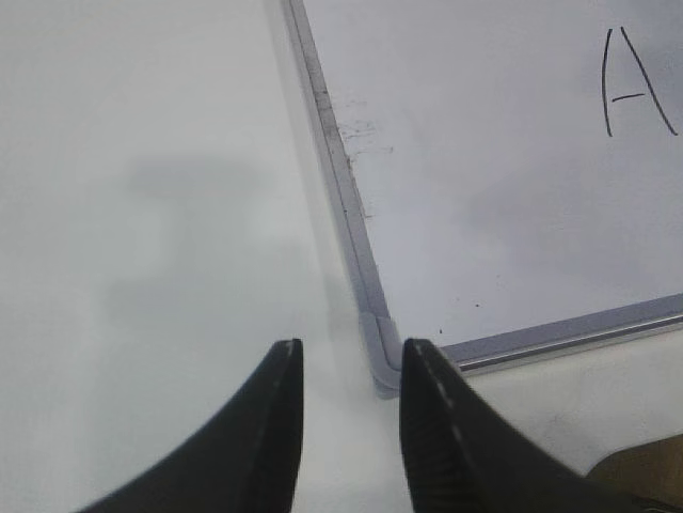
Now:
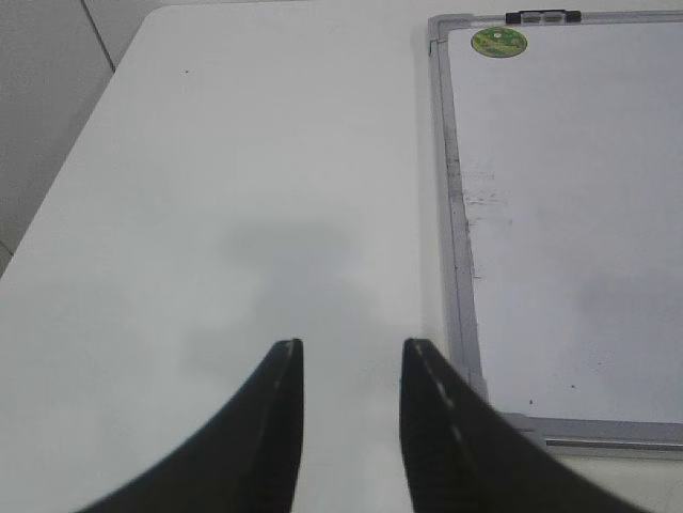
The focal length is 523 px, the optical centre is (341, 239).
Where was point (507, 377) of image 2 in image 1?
[414, 313]
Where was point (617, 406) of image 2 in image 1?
[520, 315]
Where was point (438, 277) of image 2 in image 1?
[329, 224]
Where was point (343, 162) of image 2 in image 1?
[203, 118]
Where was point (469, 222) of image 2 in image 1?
[349, 159]
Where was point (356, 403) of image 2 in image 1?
hidden
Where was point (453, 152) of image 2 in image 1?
[319, 83]
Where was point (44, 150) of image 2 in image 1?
out of view
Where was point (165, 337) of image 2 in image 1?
[43, 363]
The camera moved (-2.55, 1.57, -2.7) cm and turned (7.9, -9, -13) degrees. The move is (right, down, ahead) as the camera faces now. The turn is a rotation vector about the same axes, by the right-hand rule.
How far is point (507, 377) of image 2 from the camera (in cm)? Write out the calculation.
Match in image 1: (414, 313)
Lens distortion: small
Corrected for the turn = (414, 313) rotated by (-7.9, 9, 13) degrees = (475, 417)
Disparity in y = 417 - 377 = 40 px
Pixels from centre = 417 - 239 = 178 px
Depth = (focal length * move down - pixels from centre * move ahead) / disparity = (523 * 1.57 - 178 * (-2.7)) / 40 = (821.11 - (-480.6)) / 40 = 1301.71 / 40 = 32.5 cm
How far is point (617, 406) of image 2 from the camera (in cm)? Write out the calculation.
Match in image 1: (520, 315)
Lens distortion: small
Corrected for the turn = (520, 315) rotated by (-7.9, 9, 13) degrees = (593, 451)
Disparity in y = 451 - 406 = 45 px
Pixels from centre = 451 - 239 = 212 px
Depth = (focal length * move down - pixels from centre * move ahead) / disparity = (523 * 1.57 - 212 * (-2.7)) / 45 = (821.11 - (-572.4)) / 45 = 1393.51 / 45 = 31.0 cm
